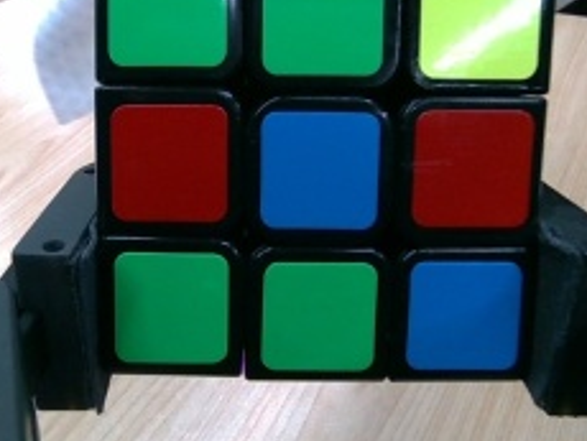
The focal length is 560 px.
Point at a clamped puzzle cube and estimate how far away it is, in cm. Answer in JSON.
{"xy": [325, 65], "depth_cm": 7.5}
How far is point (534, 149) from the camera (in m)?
0.075
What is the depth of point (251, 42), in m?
0.075
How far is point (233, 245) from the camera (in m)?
0.078
